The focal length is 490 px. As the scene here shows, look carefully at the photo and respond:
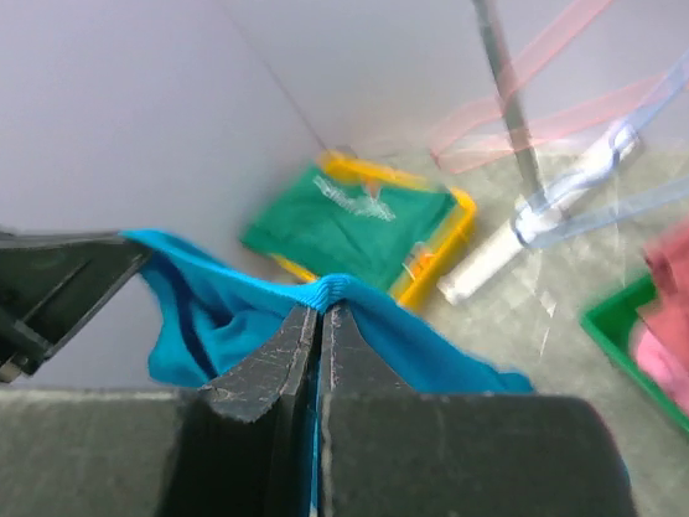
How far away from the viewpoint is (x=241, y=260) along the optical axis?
0.958 metres

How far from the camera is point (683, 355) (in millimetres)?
484

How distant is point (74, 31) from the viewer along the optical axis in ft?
2.214

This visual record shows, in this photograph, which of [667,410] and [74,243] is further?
[667,410]

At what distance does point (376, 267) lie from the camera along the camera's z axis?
74.9 centimetres

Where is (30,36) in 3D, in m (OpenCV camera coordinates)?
(-0.422, -0.298, 0.635)

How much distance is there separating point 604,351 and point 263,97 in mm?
746

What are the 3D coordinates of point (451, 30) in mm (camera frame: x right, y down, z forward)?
(162, -345, 725)

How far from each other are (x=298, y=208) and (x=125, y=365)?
0.399 metres

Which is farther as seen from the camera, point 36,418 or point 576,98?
point 576,98

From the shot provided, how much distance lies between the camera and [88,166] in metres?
0.713

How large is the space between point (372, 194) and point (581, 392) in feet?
1.549

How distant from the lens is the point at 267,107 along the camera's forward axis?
966 mm

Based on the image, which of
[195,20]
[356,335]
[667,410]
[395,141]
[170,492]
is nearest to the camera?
[170,492]

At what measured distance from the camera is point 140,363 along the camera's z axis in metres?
0.817

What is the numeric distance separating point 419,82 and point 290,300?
0.777 metres

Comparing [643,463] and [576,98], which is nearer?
[643,463]

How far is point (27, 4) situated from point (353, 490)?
31.96 inches

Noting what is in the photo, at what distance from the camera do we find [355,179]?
0.936m

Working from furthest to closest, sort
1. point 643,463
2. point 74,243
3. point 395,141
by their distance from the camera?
point 395,141 → point 643,463 → point 74,243

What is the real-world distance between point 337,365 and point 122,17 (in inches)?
32.12

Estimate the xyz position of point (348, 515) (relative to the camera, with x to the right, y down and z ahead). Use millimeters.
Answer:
(0, 15, 29)

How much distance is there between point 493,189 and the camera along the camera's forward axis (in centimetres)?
79.9
